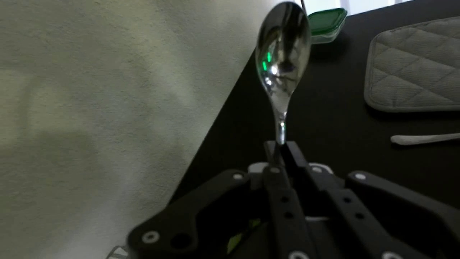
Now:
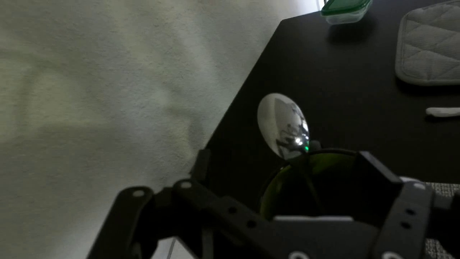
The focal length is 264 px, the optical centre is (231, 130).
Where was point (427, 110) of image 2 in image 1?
[392, 138]
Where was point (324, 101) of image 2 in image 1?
[298, 126]
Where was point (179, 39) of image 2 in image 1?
[155, 71]
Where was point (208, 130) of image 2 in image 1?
[189, 156]
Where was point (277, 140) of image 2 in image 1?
hidden
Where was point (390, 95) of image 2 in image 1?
[359, 121]
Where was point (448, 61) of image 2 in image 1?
[412, 87]
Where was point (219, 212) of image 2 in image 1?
on the gripper
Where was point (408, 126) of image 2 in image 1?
[374, 154]
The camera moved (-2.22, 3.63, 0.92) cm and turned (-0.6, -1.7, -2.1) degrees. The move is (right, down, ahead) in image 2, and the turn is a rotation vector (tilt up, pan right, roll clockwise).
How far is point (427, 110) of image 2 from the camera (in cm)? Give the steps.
In image 1: (392, 138)
Lens distortion: small
With the camera's turn undone = (392, 138) rotated by (0.6, 1.7, 2.1) degrees = (403, 142)
Shift in y = 142 - 110 = 32 px
Pixels from centre = 142 - 130 = 12 px
Depth = (focal length * move down - pixels from centre * move ahead) / shift = (264 * 3.63 - 12 * 0.92) / 32 = (958.32 - 11.04) / 32 = 947.28 / 32 = 29.6 cm
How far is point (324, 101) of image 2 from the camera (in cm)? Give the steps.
In image 1: (298, 126)
Lens distortion: small
With the camera's turn undone = (298, 126) rotated by (0.6, 1.7, 2.1) degrees = (307, 126)
Shift in y = 126 - 101 = 25 px
Pixels from centre = 126 - 130 = -4 px
Depth = (focal length * move down - pixels from centre * move ahead) / shift = (264 * 3.63 - (-4) * 0.92) / 25 = (958.32 - (-3.68)) / 25 = 962 / 25 = 38.5 cm
